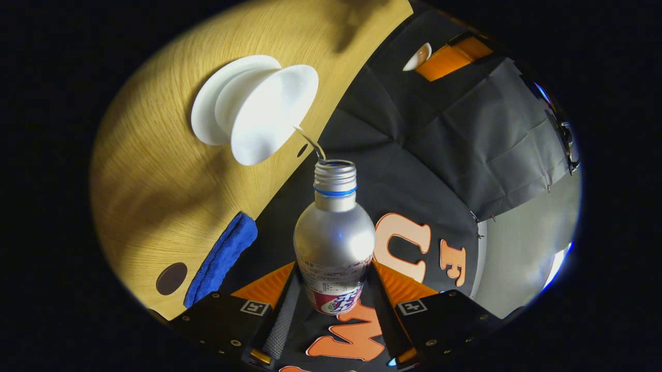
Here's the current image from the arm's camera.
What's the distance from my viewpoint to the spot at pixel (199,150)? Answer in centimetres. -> 10.1 cm.
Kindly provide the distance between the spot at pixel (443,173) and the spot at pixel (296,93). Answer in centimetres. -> 86.7 cm.
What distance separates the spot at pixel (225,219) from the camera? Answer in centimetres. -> 22.7 cm.
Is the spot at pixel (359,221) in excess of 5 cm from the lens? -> Yes.
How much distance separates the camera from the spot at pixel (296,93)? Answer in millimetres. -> 95 mm.
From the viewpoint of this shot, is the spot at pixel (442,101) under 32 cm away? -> No.
